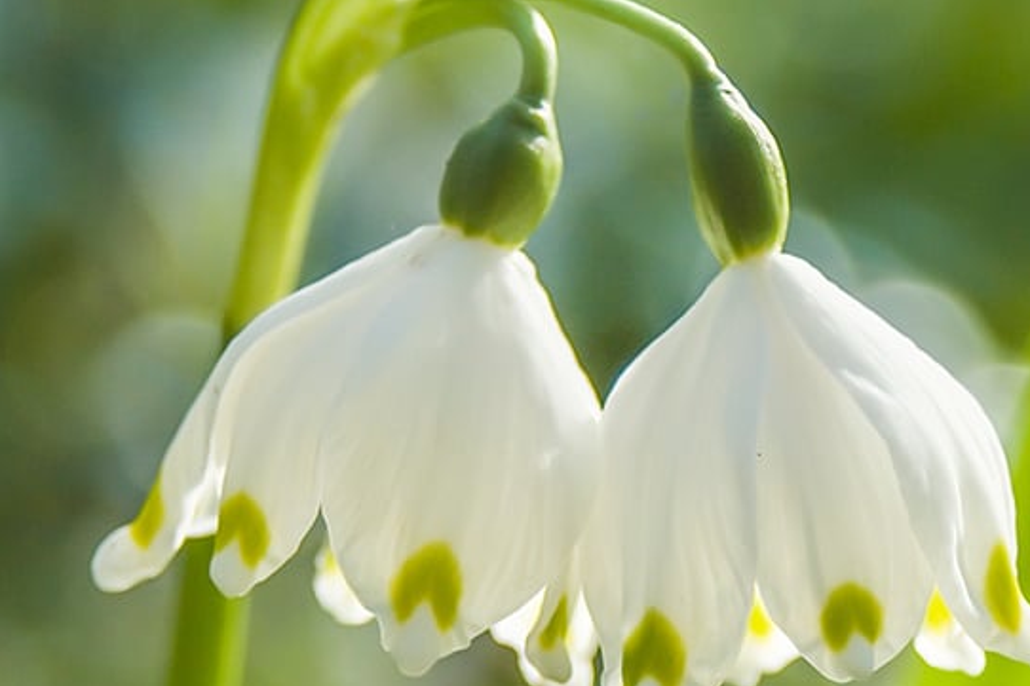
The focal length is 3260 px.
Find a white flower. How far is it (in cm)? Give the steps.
Pixel: (388, 447)
Endpoints: (95, 552), (586, 381)
Span in the image = sqrt((586 - 95)^2 + (552 - 381)^2) = 520 px
True span ≈ 2.4 cm
Depth = focal length * true span / span in the image = 3260 * 2.4 / 520 = 15.0 cm
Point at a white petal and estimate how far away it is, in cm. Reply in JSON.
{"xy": [679, 514], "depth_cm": 14.7}
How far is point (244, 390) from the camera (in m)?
0.15
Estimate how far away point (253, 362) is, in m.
0.15
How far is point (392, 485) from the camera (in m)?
0.15
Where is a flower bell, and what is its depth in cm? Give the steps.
Pixel: (789, 479)
Endpoints: (707, 94), (835, 677)
Span in the image = sqrt((835 - 707)^2 + (677 - 94)^2) = 597 px
True span ≈ 2.7 cm
Depth = focal length * true span / span in the image = 3260 * 2.7 / 597 = 14.7 cm
